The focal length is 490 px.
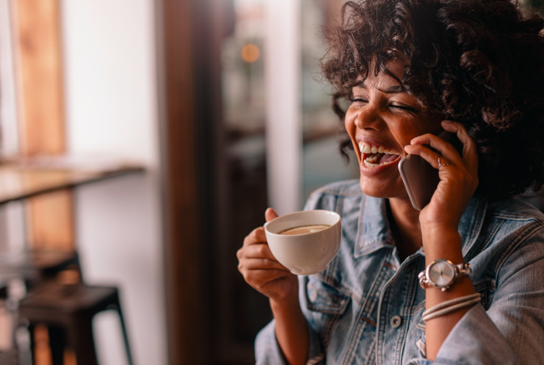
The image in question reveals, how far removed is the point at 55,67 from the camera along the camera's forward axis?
2.22 meters

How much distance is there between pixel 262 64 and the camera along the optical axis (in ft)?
8.12

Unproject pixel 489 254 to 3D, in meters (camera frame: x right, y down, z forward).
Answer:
(0.37, 0.12, 0.84)

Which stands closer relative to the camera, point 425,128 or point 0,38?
point 425,128

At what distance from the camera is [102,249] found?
2236mm

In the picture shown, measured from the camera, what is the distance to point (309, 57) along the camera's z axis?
7.80 feet

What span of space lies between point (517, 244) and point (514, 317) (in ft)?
0.44

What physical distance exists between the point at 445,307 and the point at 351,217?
0.37 meters

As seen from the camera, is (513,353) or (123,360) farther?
(123,360)

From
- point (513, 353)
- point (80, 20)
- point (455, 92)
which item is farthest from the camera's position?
point (80, 20)

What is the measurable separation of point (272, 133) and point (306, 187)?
1.06ft

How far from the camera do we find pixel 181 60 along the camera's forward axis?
218 cm

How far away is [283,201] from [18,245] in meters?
1.28

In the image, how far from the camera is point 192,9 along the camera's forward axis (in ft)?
7.28

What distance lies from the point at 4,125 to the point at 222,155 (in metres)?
1.03

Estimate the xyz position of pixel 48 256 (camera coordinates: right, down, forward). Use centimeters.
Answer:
(-89, 30, 195)

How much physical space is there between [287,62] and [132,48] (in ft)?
2.43

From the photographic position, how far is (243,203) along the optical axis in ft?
8.20

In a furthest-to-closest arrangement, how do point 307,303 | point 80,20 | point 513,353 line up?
1. point 80,20
2. point 307,303
3. point 513,353

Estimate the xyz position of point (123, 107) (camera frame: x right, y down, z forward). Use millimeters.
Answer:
(-650, -328, 2143)

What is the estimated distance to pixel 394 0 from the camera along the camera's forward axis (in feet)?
2.92

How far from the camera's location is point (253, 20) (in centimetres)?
245
